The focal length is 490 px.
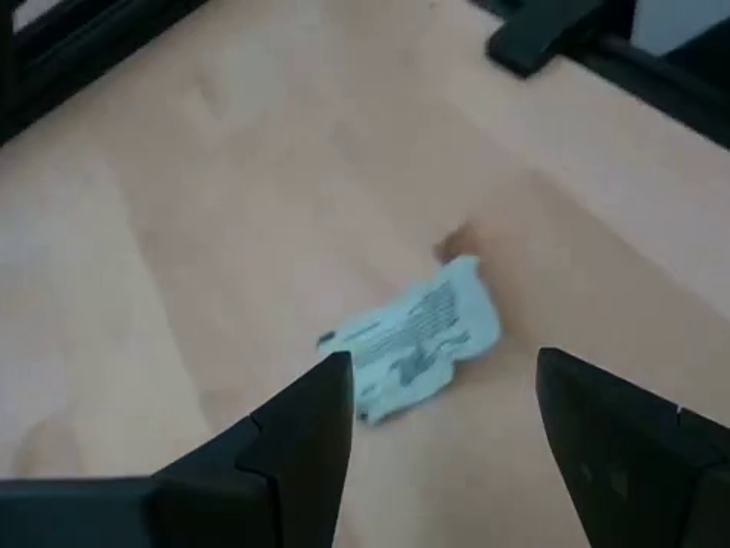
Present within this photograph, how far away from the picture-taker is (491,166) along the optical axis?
16.6 cm

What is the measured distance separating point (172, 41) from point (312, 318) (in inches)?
8.66

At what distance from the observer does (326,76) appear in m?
0.224

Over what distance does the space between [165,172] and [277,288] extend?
0.099m

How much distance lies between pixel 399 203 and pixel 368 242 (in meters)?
0.018

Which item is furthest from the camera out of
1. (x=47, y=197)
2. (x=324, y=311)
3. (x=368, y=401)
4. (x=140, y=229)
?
(x=47, y=197)

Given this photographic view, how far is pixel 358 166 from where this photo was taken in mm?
189

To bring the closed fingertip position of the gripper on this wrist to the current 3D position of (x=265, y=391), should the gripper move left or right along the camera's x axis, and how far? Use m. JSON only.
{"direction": "left", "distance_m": 0.048}

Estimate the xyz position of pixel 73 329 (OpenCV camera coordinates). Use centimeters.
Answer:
(-11.6, 2.2, 20.3)

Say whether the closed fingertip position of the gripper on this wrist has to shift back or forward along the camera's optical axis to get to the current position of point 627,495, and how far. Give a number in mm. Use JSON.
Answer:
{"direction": "back", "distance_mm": 39}

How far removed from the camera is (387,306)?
0.149 meters

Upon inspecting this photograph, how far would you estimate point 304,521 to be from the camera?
70mm

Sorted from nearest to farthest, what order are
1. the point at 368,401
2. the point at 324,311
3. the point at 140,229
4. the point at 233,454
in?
the point at 233,454, the point at 368,401, the point at 324,311, the point at 140,229

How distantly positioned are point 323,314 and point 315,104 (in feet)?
0.340

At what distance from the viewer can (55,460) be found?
17.4 centimetres

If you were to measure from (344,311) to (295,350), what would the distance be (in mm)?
20

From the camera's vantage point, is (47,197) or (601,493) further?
(47,197)

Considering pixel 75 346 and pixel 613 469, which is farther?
pixel 75 346

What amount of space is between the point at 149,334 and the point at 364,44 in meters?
0.155

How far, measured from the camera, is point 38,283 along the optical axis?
0.226 m

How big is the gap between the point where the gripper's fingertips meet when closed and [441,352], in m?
0.027

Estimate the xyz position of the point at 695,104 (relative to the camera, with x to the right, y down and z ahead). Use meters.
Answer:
(0.105, -0.054, 0.149)

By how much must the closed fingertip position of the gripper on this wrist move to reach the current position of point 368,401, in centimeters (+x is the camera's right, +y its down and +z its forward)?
(-1.6, 1.5, 2.9)

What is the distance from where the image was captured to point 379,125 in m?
0.197

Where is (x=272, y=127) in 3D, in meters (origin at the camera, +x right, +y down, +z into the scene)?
(-0.040, -0.065, 0.221)

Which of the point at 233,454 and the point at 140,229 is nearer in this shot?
the point at 233,454

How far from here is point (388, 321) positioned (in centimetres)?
14.5
